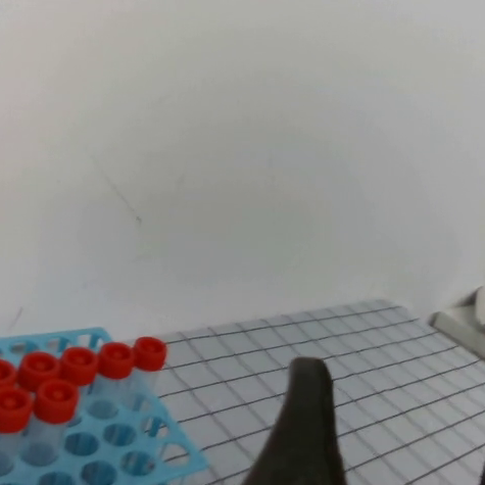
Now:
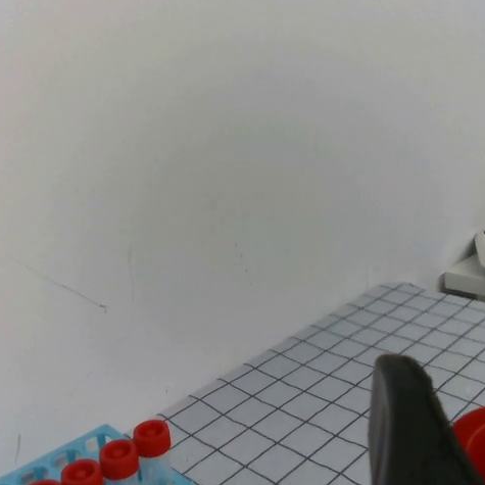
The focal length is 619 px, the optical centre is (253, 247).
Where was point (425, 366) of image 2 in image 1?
[397, 387]
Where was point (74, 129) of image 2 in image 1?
[176, 48]
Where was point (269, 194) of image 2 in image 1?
[318, 177]
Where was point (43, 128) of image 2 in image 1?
[151, 37]
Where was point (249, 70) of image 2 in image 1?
[348, 56]
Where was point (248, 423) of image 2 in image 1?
[224, 376]
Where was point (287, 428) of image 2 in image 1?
[258, 395]
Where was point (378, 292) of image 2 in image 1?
[375, 306]
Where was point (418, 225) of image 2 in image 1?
[434, 259]
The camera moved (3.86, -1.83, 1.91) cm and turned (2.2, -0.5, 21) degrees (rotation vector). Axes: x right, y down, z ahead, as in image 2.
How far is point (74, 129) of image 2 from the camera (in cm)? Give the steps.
Same point in image 1: (176, 48)
Lens distortion: small
Without the rotation = (176, 48) rotated by (-2.2, 0.5, -21) degrees = (121, 113)
Disparity in x = 121 - 74 = 47 px
Pixels from centre = 121 - 253 = -132 px
Depth = (focal length · move right - pixels from centre · move ahead) / disparity = (619 · 3.86 - (-132) · 1.91) / 47 = (2389.34 - (-252.12)) / 47 = 2641.46 / 47 = 56.2 cm
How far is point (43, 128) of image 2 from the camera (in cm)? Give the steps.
Same point in image 1: (151, 37)
Lens distortion: small
Without the rotation = (151, 37) rotated by (-2.2, 0.5, -21) degrees = (94, 112)
Disparity in x = 94 - 43 = 51 px
Pixels from centre = 94 - 253 = -159 px
Depth = (focal length · move right - pixels from centre · move ahead) / disparity = (619 · 3.86 - (-159) · 1.91) / 51 = (2389.34 - (-303.69)) / 51 = 2693.03 / 51 = 52.8 cm
